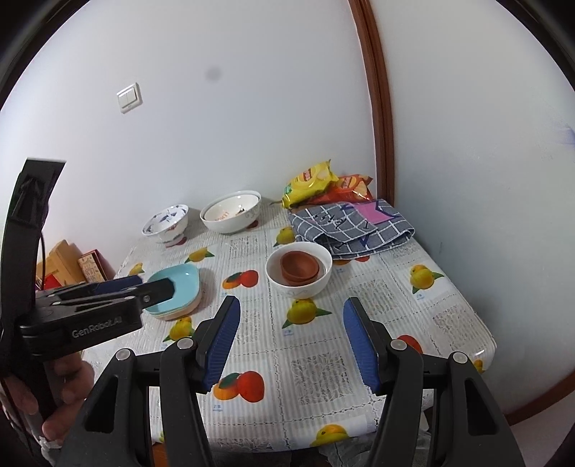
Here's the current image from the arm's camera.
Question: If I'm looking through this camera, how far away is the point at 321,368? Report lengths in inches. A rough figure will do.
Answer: 11 in

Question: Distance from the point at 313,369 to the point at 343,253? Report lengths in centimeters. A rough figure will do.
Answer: 25 cm

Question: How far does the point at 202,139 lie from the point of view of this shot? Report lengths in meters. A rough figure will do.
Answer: 0.62 m

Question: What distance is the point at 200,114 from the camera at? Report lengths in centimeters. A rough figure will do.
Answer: 57 cm

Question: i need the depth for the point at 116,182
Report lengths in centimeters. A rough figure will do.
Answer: 62 cm

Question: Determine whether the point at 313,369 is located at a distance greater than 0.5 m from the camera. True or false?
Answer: False

